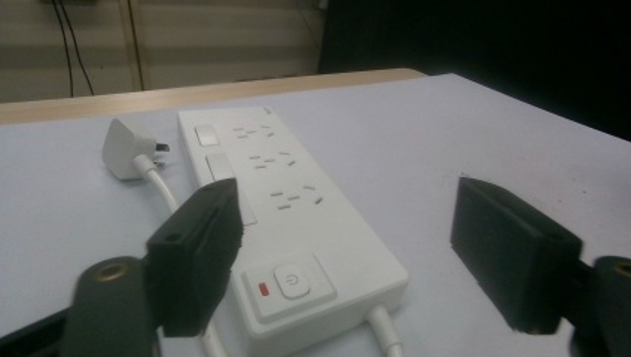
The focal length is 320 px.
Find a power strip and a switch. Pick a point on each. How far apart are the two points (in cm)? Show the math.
Power strip: at (316, 268), depth ≈ 16.1 cm
Switch: at (292, 281), depth ≈ 15.1 cm
Difference in the image plane ≈ 1.2 cm
Depth difference = 16.1 − 15.1 = 1.0 cm
Straight-line distance = √(difference in the image plane² + depth difference²) = √(1.2² + 1.0²) = 1.6 cm
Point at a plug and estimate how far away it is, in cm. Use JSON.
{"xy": [130, 140], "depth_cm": 21.7}
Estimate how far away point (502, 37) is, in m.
0.811
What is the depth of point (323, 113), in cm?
37.6
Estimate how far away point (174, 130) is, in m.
0.301
